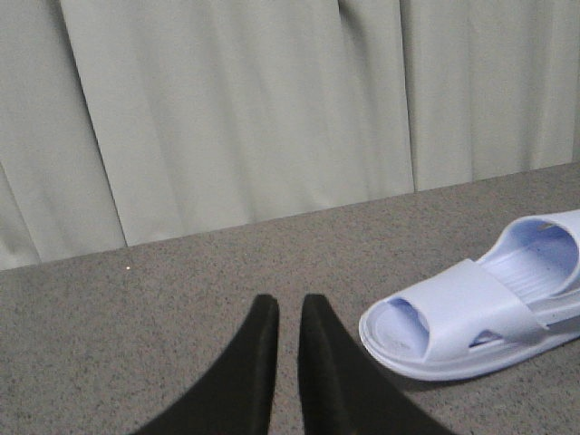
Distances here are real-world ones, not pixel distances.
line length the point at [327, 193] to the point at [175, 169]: 8.8 in.
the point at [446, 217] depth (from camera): 24.0 in.
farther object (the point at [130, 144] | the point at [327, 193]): The point at [327, 193].
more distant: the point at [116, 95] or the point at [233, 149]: The point at [233, 149].
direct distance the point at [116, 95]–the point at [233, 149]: 6.4 in.
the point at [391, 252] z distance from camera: 21.6 in.
